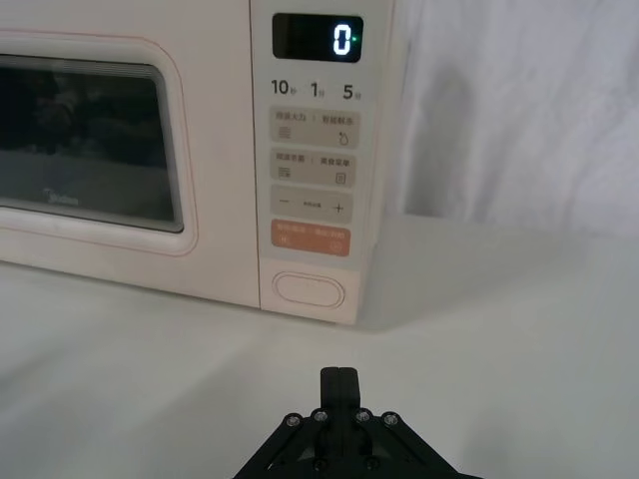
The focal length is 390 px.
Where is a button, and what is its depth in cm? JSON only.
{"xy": [301, 288], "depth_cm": 30.8}
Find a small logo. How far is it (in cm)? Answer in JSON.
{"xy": [54, 199], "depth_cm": 32.9}
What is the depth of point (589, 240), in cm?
49.4
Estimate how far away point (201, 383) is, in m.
0.276
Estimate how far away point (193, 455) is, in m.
0.230
